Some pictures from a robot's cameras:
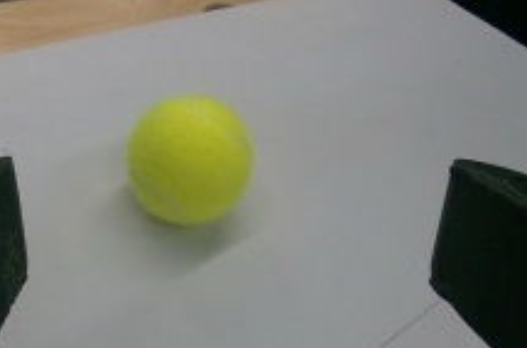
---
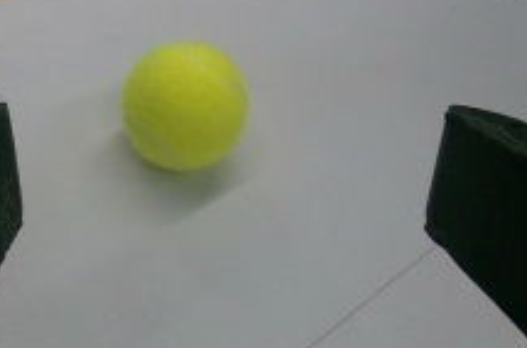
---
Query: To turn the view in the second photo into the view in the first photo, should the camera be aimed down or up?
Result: up
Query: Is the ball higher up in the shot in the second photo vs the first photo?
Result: yes
